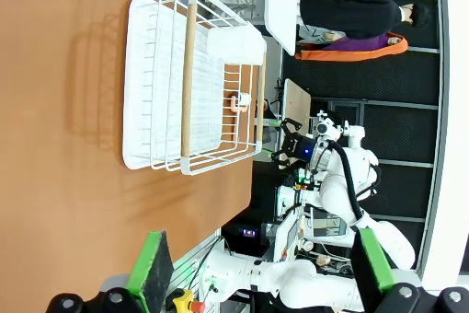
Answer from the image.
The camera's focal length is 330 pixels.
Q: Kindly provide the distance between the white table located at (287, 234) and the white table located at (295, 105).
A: About 995 millimetres.
